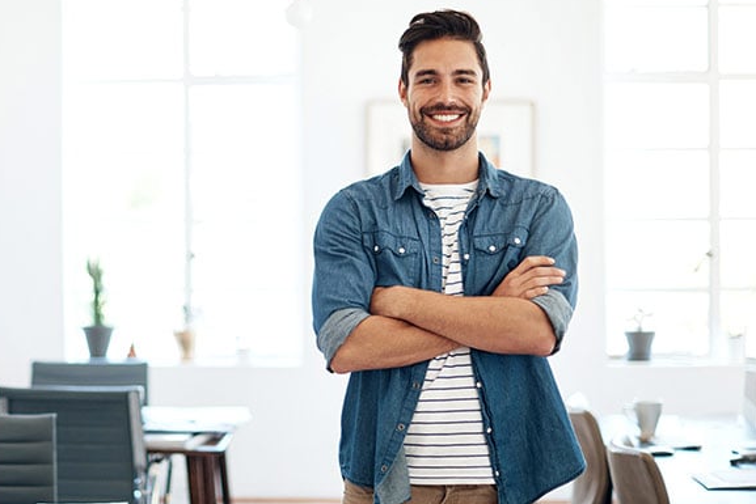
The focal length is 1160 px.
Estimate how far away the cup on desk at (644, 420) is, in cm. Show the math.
Opposite edges: (646, 400), (646, 446)
Physical span ≈ 15.3 cm
Span in the image = 446 - 400 = 46 px
Distance = focal length × physical span / span in the image = 1160 × 15.3 / 46 = 385.8 cm
